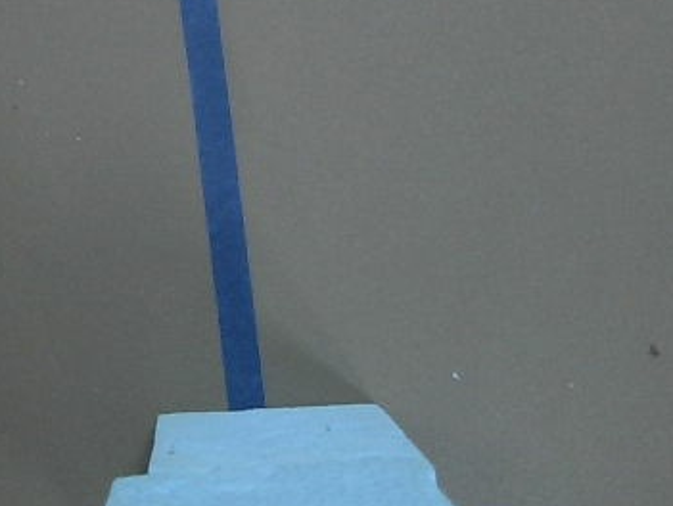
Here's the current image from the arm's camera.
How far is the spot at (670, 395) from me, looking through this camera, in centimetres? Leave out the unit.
25.9

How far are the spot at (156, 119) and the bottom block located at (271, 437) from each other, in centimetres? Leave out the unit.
8.8

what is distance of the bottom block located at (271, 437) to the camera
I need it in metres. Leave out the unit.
0.207

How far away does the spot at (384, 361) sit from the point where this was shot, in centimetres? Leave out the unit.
24.6

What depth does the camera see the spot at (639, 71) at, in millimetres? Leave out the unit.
253

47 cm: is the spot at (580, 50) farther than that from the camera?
No

